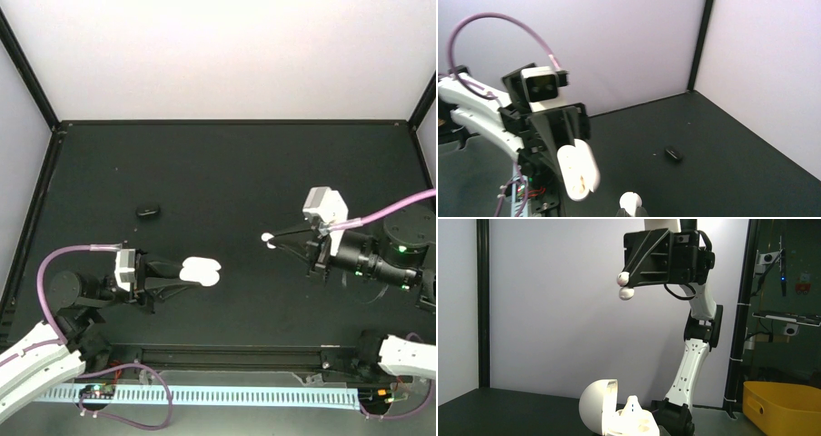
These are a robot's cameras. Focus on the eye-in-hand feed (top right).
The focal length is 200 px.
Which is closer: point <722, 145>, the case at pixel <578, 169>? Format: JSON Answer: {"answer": "case at pixel <578, 169>"}
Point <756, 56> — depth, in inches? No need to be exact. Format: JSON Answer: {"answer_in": 27}
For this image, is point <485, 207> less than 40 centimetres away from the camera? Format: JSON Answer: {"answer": false}
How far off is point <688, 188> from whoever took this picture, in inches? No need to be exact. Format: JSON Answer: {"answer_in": 22}
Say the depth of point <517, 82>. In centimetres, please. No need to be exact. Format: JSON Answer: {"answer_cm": 32}
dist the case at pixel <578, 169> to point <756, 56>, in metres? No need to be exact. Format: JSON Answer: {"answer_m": 0.73}
